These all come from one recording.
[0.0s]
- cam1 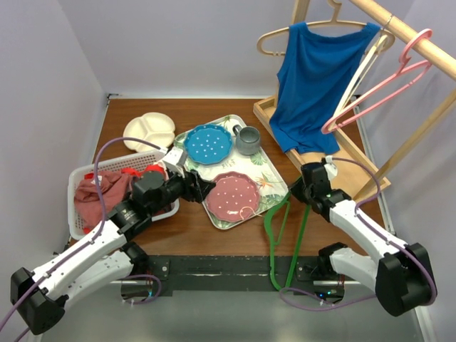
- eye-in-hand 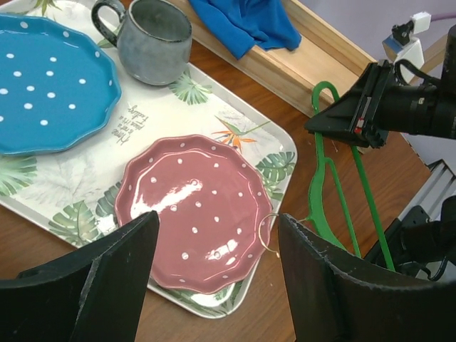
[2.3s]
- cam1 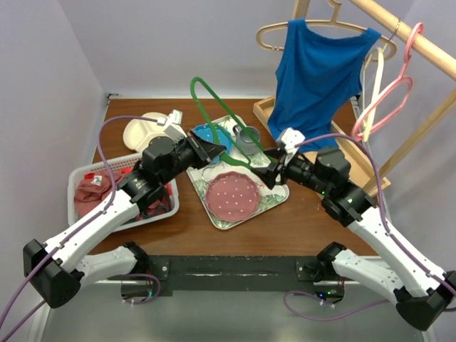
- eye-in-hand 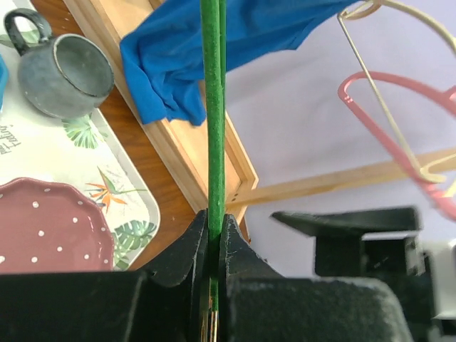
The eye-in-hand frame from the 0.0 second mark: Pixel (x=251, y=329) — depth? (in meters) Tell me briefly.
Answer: It's about 0.331 meters away.
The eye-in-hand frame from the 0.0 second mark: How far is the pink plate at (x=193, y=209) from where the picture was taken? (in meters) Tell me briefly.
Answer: Depth: 0.347 meters.
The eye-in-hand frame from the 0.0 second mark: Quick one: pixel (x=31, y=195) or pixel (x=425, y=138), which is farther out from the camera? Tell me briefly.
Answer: I think pixel (x=425, y=138).
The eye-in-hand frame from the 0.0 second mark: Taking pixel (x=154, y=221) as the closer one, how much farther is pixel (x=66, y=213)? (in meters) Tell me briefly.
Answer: Close to 0.159 meters.
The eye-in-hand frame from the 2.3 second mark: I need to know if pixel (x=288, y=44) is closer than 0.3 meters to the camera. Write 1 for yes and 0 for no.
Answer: 0
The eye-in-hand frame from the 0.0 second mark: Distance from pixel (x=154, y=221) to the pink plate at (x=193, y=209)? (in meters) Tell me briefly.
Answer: 0.210 meters or so.
